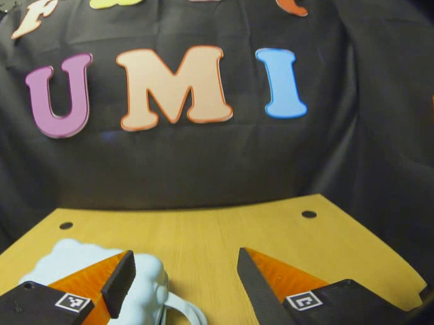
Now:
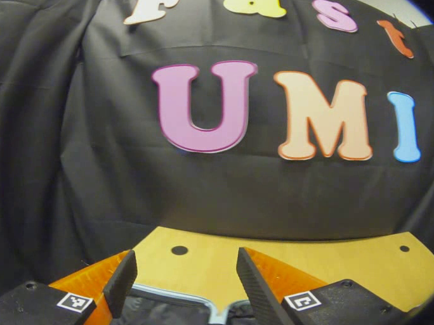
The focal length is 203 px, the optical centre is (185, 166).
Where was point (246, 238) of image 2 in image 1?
[125, 210]
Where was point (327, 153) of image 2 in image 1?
[173, 119]
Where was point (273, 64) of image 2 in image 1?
[120, 48]
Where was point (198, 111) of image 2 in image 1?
[56, 102]
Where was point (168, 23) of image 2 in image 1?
[40, 32]
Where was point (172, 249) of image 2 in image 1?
[61, 226]
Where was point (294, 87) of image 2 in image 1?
[133, 64]
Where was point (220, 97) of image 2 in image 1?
[68, 88]
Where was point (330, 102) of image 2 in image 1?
[174, 71]
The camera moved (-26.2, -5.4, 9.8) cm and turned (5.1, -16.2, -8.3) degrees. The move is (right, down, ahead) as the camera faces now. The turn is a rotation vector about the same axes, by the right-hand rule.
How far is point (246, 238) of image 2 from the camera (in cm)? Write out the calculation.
Match in image 1: (125, 210)
Lens distortion: too large to triangulate
Estimated depth ≈ 63.1 cm
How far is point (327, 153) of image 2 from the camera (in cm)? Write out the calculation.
Match in image 1: (173, 119)
Lens distortion: too large to triangulate
Estimated depth ≈ 49.8 cm
